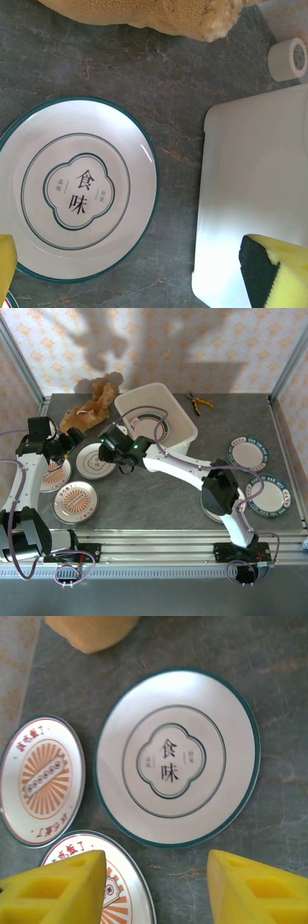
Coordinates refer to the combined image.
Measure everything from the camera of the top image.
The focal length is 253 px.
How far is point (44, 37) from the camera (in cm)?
23.6
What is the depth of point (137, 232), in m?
0.282
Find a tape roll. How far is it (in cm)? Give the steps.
Location: (287, 59)
Endpoints: (283, 41), (291, 79)
Span in pixels = sqrt((291 - 283)**2 + (79 - 41)**2) = 39 px
Physical span ~ 6.5 cm
Distance from the camera = focal length * physical span / span in pixels = 253 * 6.5 / 39 = 42.2 cm
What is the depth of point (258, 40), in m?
0.426
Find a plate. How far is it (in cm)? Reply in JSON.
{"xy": [71, 188], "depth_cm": 24.9}
